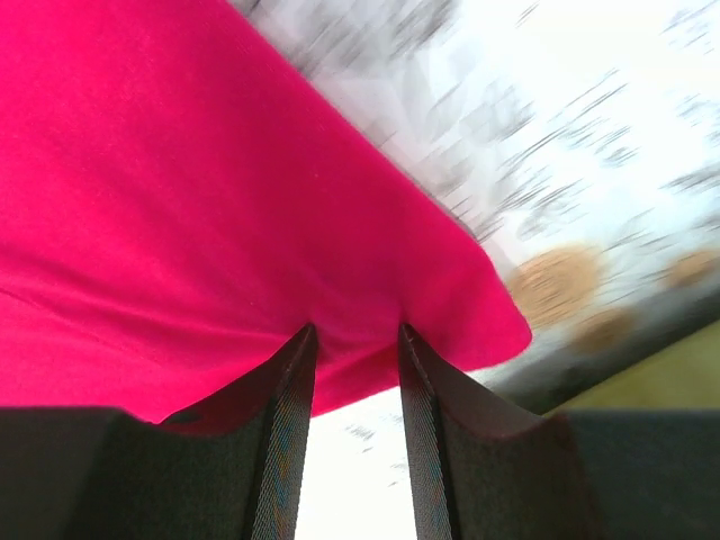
checking depth order, the surface at (353, 233) or the surface at (279, 127) nearer the camera? -> the surface at (279, 127)
How far does the camera sit from the surface at (587, 361)? (Unit: inches) -> 8 inches
what depth is the surface at (93, 257) at
(Unit: inches) -> 5 inches
Find the real distance, not the image one, between the surface at (548, 152) and the surface at (158, 168). (Unit: inches) -> 4 inches
Under 3 inches from the camera, the surface at (158, 168)? Write 1 for yes and 0 for no. -> 0
The surface at (286, 296) — depth? (Unit: inches) -> 5 inches
From where this photo was taken, how far away is the surface at (548, 152)? (Unit: inches) -> 5 inches
